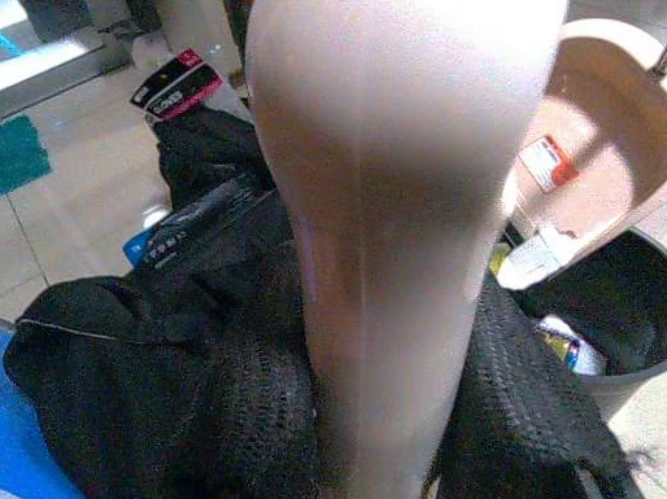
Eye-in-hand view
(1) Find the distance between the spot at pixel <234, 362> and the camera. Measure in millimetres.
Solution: around 62 millimetres
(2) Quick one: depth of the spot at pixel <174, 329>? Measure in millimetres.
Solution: around 557 millimetres
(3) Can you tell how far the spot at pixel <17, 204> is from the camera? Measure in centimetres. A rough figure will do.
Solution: around 125 centimetres
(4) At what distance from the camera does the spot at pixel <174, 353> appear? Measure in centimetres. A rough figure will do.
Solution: around 55 centimetres
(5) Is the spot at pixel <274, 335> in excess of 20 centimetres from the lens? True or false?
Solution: false
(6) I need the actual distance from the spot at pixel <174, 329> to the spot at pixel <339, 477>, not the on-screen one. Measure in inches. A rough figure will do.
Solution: around 20 inches
